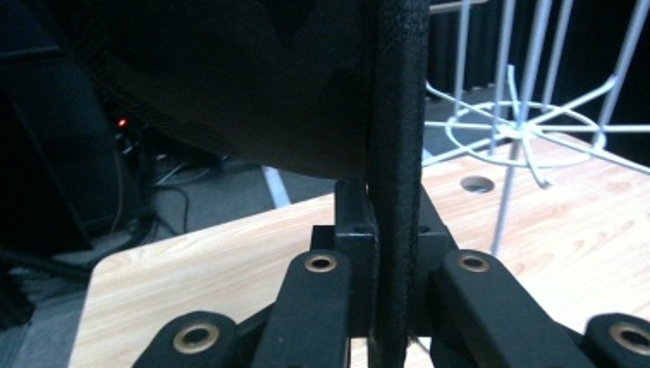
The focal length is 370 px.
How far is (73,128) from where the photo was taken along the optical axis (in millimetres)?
1163

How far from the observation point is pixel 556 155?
60.5 centimetres

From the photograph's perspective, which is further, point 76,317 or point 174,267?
point 76,317

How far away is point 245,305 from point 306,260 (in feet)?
1.194

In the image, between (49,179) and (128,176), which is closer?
(49,179)

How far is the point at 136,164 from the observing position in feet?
5.589

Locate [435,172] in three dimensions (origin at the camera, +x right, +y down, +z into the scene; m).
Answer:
(0.181, -0.018, 0.601)

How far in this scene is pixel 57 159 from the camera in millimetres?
1176

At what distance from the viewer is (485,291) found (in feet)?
0.212

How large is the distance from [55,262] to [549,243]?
4.633 feet

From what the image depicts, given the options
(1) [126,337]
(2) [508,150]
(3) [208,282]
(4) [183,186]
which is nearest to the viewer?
(1) [126,337]

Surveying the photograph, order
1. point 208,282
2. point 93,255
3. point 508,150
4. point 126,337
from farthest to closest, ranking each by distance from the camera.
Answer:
point 93,255 > point 508,150 > point 208,282 > point 126,337

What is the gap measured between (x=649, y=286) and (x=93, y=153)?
1.392 metres

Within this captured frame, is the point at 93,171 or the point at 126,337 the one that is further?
the point at 93,171

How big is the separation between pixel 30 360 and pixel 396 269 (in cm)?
146.3

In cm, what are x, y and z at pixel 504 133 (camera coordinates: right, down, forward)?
(12.6, -3.6, 25.6)

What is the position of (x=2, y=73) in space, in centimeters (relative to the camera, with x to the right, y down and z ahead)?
(-84.3, -29.0, 101.6)

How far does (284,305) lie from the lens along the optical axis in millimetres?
63

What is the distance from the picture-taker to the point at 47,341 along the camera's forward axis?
1175 mm

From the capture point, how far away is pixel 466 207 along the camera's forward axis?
1.696 feet

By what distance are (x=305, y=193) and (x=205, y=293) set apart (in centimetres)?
124.2

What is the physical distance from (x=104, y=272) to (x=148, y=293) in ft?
0.289

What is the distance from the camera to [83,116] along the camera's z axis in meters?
1.165
